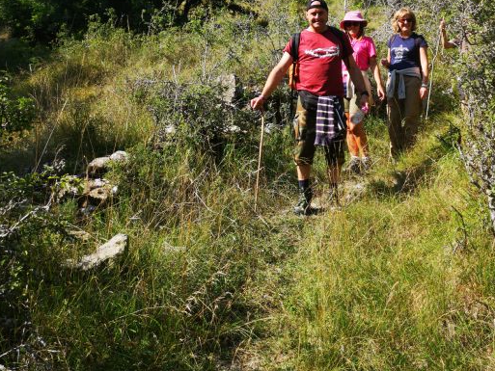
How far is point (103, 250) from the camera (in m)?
2.986
